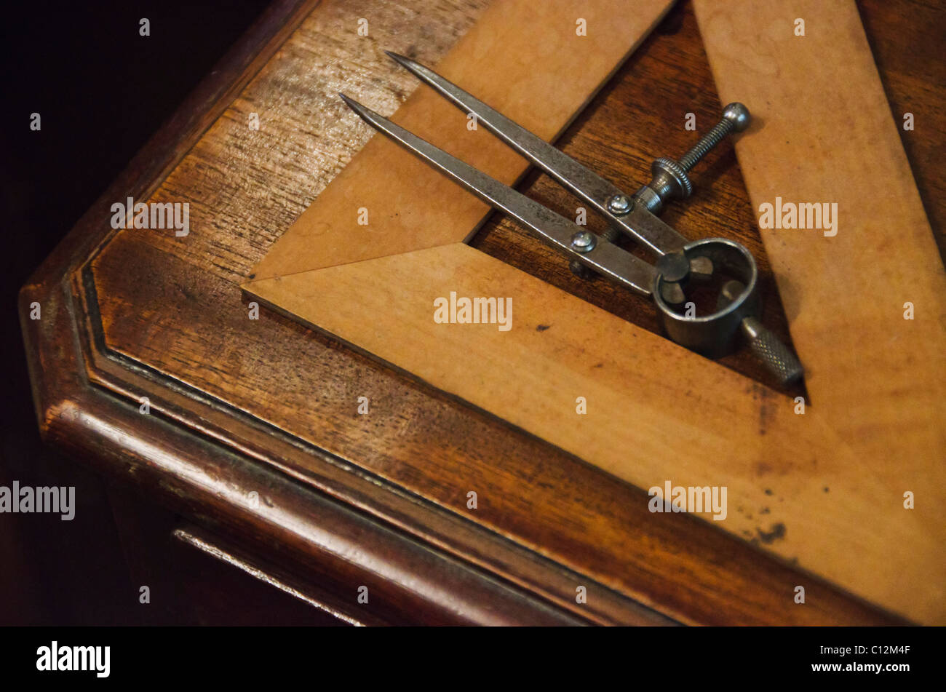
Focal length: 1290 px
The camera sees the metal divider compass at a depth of 329 mm.
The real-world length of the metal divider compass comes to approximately 135 mm.
